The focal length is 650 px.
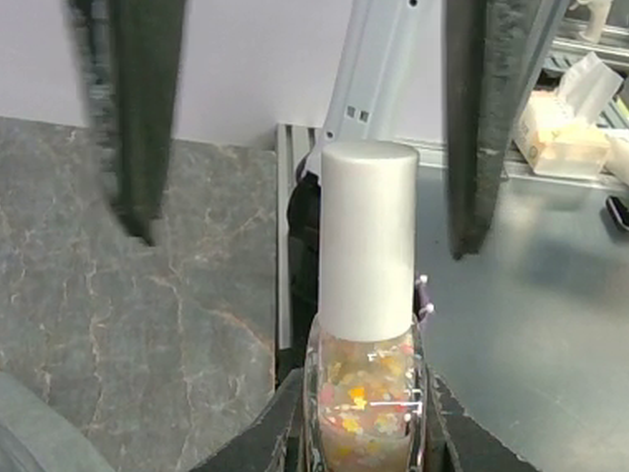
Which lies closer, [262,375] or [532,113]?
[262,375]

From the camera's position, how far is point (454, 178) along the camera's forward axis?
10.0 cm

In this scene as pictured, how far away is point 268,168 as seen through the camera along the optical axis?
80.0cm

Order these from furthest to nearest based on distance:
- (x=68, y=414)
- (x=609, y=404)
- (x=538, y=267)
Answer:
1. (x=538, y=267)
2. (x=609, y=404)
3. (x=68, y=414)

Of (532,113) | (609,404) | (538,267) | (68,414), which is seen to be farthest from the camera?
(532,113)

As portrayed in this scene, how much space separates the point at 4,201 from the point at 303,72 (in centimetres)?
37.4

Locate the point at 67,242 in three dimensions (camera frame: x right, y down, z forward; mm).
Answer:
(-235, 8, 645)

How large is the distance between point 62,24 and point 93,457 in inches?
21.03

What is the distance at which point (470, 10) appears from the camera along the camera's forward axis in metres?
0.093

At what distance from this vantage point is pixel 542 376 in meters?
0.602

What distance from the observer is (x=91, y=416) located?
0.503m

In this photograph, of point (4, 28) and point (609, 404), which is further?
point (4, 28)

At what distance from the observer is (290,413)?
0.113 meters

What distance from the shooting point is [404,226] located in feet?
0.337

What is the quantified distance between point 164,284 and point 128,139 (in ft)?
1.772

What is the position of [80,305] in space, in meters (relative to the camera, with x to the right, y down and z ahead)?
(-0.205, 0.062, 0.588)

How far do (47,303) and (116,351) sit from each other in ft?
0.269

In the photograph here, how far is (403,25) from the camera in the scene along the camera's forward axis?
0.452 meters

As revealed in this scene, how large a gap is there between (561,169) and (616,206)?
0.090m

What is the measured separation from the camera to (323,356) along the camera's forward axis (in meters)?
0.110

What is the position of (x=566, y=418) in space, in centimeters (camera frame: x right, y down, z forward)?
(23.3, 16.8, 56.7)

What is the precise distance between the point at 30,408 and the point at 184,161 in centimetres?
38.7

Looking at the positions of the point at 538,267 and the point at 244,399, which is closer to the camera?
the point at 244,399
